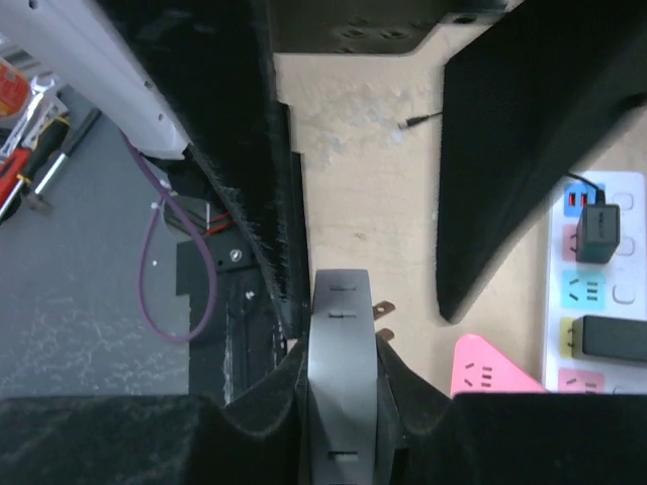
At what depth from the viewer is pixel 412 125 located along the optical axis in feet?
1.633

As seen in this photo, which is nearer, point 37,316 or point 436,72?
point 436,72

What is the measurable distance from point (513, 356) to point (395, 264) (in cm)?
14.3

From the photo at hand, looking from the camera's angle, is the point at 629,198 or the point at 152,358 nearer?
the point at 629,198

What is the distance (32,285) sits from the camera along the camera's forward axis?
599 millimetres

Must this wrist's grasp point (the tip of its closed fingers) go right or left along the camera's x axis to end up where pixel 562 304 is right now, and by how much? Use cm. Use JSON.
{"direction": "right", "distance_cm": 19.8}

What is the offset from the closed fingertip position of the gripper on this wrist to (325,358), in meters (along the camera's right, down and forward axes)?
(-0.007, -0.003, -0.051)

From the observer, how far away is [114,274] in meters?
0.560

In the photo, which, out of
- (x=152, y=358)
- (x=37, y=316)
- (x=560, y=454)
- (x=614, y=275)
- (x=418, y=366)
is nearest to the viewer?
(x=560, y=454)

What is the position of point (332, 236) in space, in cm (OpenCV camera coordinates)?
(1.0, -0.6, 48.6)

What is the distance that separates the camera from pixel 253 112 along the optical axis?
2.64 inches

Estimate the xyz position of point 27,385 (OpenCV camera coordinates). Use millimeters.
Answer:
(-361, 175, 551)

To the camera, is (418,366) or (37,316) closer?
(418,366)

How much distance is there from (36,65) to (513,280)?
2.522ft

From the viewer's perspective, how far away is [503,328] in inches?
15.73

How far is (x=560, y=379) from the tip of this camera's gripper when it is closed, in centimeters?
28.5

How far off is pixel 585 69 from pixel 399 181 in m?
0.420

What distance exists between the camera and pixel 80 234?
1.968 feet

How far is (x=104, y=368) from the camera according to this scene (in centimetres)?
52.1

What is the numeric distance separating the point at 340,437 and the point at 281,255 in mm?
39

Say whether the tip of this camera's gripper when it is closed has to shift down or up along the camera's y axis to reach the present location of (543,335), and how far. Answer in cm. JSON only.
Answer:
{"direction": "down", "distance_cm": 5.4}

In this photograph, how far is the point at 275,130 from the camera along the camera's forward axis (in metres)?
0.070

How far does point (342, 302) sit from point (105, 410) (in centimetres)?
8.4

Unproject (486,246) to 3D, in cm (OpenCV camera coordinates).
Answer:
(3.8, 0.1, 10.1)

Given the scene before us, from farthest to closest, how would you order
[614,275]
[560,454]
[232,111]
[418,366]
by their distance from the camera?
[418,366] → [614,275] → [232,111] → [560,454]

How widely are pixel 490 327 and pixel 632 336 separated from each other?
12.3cm

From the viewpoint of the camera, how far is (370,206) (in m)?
0.483
